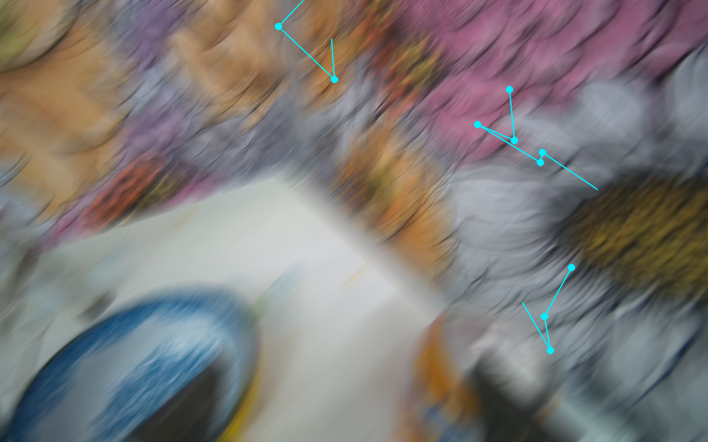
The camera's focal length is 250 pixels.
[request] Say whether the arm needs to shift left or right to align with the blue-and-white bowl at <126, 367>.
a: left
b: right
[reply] a
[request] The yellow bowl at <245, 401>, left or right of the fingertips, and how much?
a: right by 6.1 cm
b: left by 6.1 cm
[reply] b
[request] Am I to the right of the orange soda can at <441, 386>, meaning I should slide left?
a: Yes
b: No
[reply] b
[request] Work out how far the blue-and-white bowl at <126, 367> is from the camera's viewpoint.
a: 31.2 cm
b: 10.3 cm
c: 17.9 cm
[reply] c
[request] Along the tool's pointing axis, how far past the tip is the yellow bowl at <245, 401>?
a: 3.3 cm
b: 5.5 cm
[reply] a
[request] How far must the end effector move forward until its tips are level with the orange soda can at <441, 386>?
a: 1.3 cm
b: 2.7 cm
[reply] a
